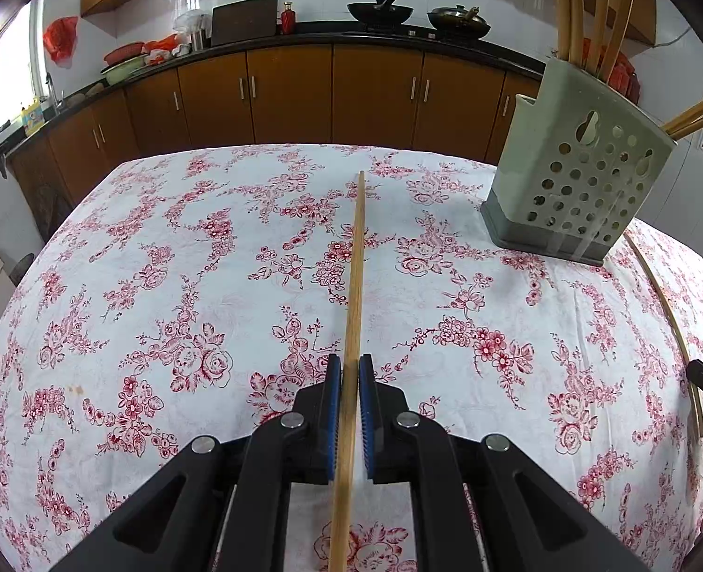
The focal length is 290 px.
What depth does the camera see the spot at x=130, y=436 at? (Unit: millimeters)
Approximately 93 mm
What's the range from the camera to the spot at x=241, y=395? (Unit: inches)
Approximately 4.6 in
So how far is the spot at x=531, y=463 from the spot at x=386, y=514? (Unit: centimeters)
Approximately 6.5 cm
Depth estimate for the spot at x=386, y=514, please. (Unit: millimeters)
Approximately 86 mm
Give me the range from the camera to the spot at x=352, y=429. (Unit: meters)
Approximately 0.106 m
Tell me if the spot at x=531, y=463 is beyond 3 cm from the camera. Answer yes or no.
Yes
